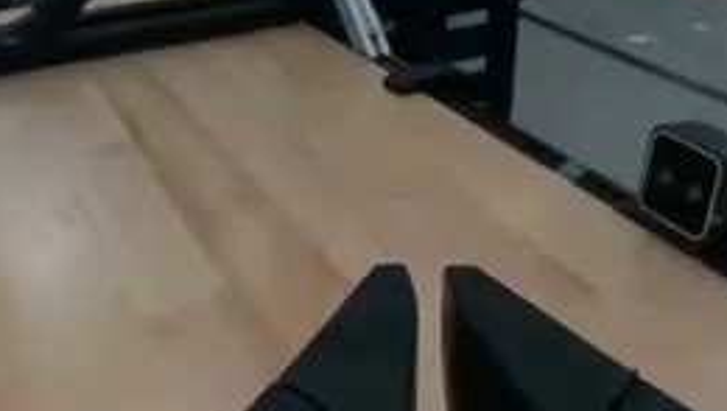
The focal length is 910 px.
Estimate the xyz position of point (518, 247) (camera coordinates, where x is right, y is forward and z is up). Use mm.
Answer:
(77, 453, -20)

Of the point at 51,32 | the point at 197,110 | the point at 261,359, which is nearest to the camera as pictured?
the point at 261,359

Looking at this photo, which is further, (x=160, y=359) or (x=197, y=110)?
(x=197, y=110)

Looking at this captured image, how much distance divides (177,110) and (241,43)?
0.466 ft

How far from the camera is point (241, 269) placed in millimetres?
437

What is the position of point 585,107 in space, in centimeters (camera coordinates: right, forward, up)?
(67.3, 274.6, 29.9)

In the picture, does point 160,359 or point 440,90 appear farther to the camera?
point 440,90

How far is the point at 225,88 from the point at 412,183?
7.90 inches

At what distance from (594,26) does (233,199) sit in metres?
3.126

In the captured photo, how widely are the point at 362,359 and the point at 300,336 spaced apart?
12.36 inches

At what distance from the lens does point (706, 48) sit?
315.7cm

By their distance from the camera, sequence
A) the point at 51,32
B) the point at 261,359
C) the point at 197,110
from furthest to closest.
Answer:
the point at 51,32 > the point at 197,110 > the point at 261,359

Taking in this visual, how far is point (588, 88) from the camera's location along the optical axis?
113.53 inches

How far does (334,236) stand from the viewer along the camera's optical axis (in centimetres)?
46.3

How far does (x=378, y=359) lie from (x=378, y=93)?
56.1cm

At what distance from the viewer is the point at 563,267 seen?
0.437 meters

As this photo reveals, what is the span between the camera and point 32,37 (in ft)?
2.260

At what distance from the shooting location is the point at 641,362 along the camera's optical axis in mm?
372

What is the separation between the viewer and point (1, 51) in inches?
27.10

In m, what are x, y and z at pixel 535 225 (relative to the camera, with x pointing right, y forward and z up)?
(0.088, 0.470, -0.010)

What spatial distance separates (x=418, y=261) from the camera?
1.448 ft

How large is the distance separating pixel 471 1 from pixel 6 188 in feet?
1.669
